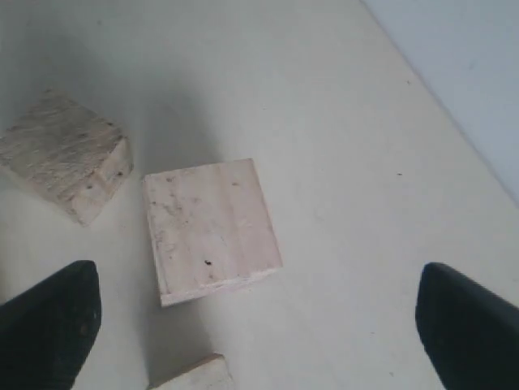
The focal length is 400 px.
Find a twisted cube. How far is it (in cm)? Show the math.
Pixel: (66, 153)
Edge pixels: (38, 193), (94, 112)
Size in the image = sqrt((94 - 38)^2 + (193 - 112)^2) = 98 px
Actual size ≈ 5.1 cm
Distance = focal length * actual size / size in the image = 400 * 5.1 / 98 = 20.8 cm
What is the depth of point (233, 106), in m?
0.299
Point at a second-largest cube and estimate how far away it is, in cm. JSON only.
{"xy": [212, 231], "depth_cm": 19.5}
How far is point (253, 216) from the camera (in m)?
0.202
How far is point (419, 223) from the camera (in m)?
0.290
